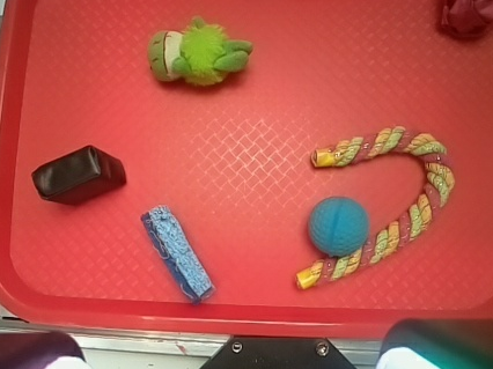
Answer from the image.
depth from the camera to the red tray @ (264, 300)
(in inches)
11.3 in
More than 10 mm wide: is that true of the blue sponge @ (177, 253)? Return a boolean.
true
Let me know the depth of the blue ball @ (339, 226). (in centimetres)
26.1 cm
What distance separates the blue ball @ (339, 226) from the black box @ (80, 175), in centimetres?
17.9 cm
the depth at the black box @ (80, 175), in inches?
10.0 in
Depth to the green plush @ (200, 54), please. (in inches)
10.6 in
